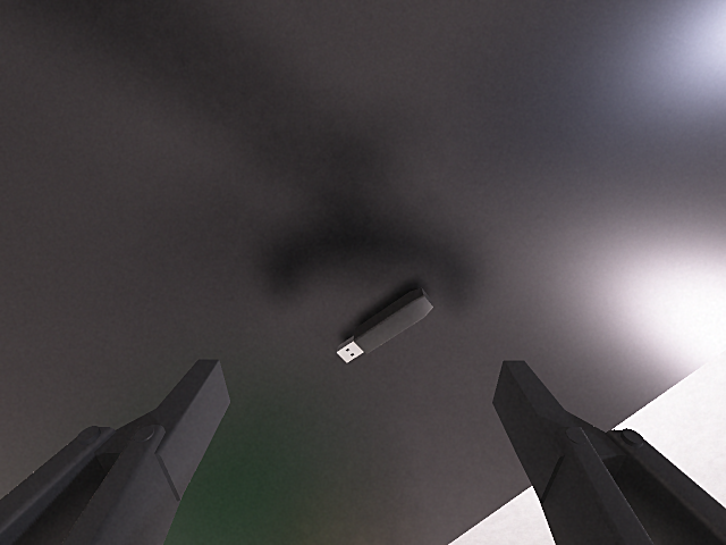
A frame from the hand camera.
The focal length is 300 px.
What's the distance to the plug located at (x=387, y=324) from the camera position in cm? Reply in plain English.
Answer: 13.6 cm or so.
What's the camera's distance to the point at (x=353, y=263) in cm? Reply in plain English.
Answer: Estimated at 13.8 cm.
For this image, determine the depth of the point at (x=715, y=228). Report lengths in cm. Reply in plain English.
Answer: I'd say 12.4 cm.
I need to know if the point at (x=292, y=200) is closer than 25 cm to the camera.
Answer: Yes.
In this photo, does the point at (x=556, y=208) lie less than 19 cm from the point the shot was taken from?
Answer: Yes.
